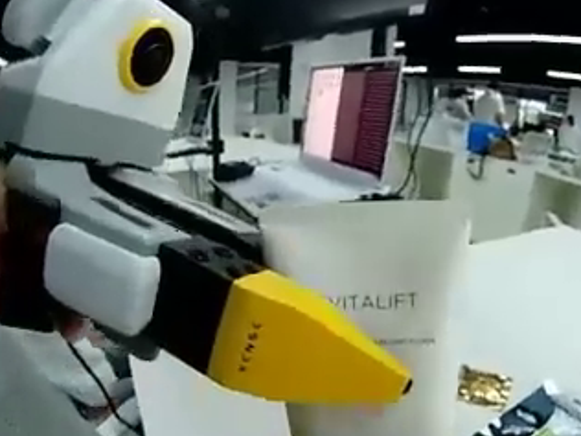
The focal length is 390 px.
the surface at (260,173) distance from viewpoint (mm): 872
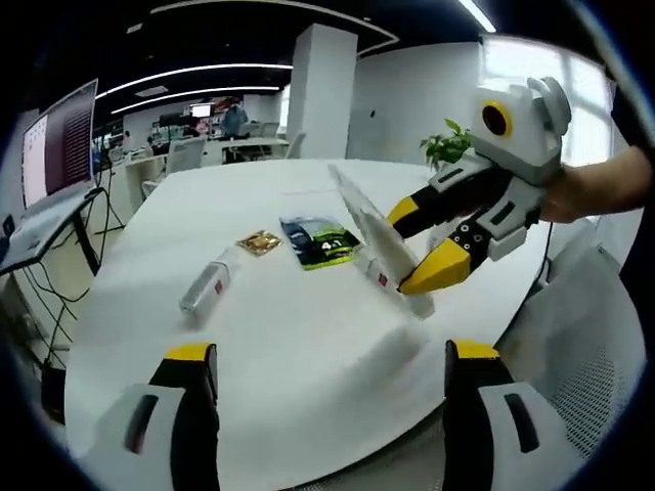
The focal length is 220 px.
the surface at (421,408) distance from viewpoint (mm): 146
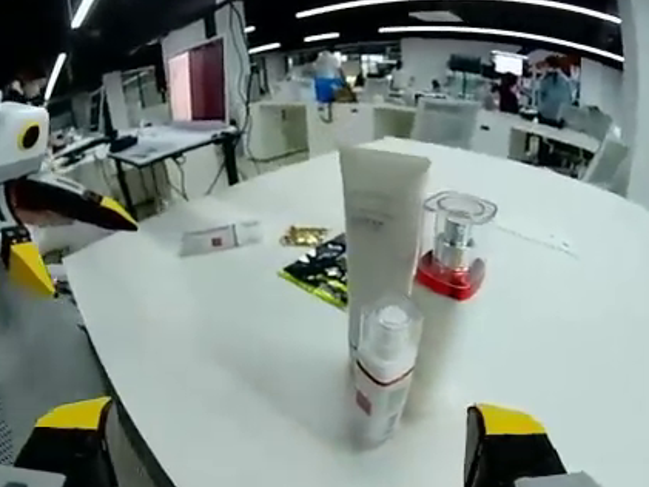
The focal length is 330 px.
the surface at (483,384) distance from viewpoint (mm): 249
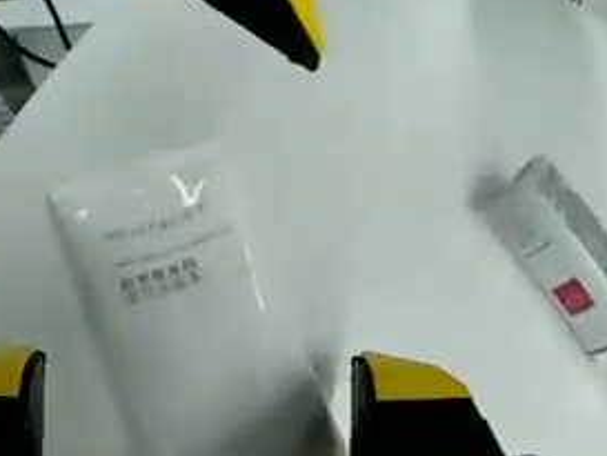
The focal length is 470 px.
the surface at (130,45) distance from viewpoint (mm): 179
